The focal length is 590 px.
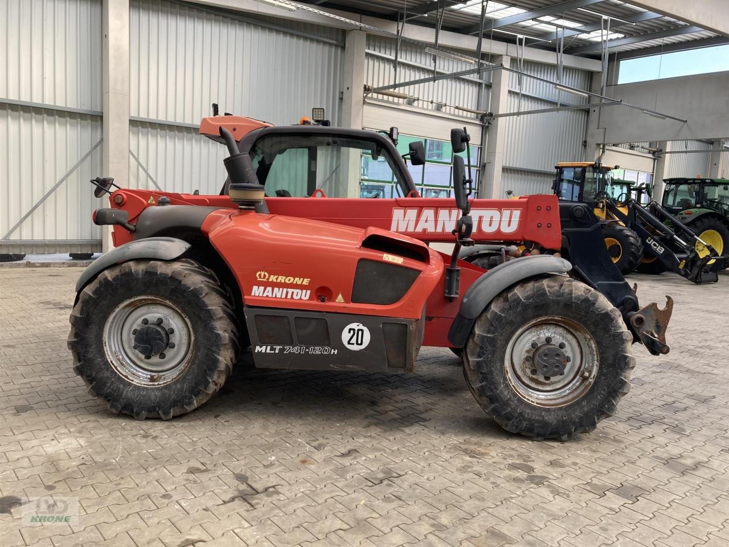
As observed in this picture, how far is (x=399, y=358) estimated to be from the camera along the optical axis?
3844 mm

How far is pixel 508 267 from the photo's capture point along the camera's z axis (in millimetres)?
3947

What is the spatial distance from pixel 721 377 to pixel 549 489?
11.9ft

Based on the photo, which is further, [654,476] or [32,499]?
[654,476]

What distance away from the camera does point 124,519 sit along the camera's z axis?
271 centimetres

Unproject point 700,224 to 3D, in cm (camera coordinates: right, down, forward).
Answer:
(895, -131, 1566)

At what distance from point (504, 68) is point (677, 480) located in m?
11.0

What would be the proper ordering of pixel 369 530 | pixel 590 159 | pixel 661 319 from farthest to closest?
pixel 590 159
pixel 661 319
pixel 369 530

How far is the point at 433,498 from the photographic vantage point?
3.07 metres

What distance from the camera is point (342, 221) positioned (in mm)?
4492

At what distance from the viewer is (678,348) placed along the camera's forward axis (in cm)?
700

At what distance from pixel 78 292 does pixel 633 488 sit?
12.3ft

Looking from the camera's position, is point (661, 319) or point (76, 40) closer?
point (661, 319)

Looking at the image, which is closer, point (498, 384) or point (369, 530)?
point (369, 530)

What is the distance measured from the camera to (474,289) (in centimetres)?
393

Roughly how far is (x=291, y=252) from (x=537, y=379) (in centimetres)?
183

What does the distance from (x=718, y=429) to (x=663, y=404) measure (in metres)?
0.56

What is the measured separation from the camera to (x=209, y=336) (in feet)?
12.6

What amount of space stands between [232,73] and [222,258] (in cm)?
1109

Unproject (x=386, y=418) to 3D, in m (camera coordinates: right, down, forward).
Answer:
(0.16, 1.03, 4.19)

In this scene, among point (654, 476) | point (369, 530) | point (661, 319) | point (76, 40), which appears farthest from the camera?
point (76, 40)

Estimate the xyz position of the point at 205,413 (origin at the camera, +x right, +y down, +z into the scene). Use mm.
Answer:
(-1106, 975, 4094)

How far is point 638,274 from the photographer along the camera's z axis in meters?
15.6
